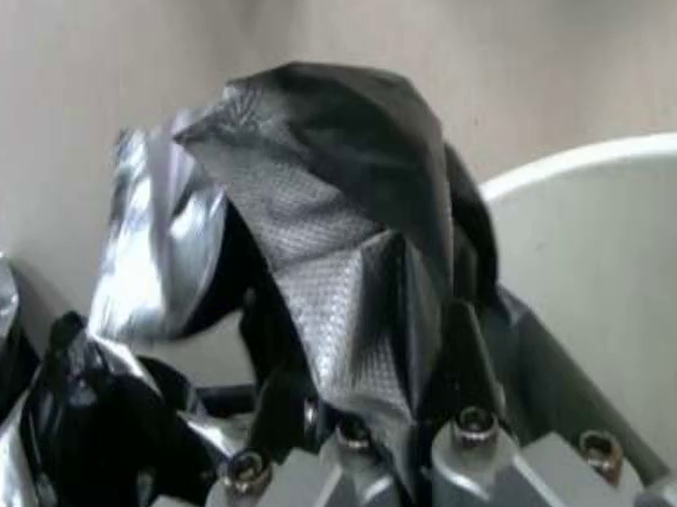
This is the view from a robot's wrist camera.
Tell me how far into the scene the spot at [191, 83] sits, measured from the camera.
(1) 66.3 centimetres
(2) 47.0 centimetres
2
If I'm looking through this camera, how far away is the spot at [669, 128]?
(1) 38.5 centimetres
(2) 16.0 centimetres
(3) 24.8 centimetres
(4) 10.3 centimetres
1
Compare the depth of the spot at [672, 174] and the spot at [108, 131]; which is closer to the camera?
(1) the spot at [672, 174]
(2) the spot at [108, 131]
1
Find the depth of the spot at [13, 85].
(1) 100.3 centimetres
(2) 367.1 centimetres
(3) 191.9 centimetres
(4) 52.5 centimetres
4
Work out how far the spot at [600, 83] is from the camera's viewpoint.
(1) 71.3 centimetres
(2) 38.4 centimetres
2
